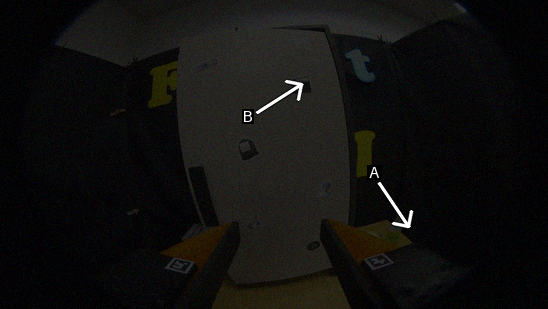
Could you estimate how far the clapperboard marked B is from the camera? approximately 0.326 m
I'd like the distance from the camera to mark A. approximately 0.675 m
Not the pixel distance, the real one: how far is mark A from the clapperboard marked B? approximately 0.995 m
